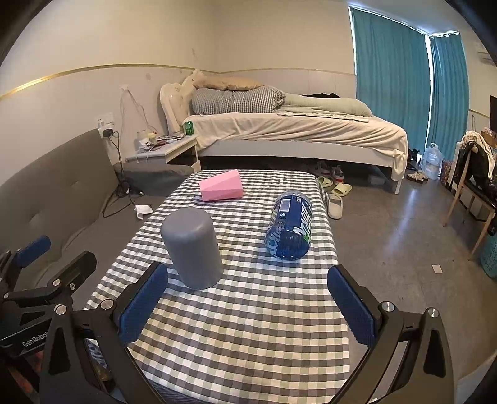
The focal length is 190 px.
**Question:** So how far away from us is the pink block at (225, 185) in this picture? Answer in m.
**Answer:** Approximately 0.431m

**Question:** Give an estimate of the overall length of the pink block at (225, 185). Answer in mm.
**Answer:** Approximately 95mm

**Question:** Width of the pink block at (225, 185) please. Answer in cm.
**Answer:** Approximately 5.8cm

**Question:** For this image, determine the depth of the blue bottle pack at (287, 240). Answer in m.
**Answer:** Approximately 0.266m

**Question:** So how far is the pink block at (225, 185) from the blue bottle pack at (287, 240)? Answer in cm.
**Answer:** Approximately 22.0cm

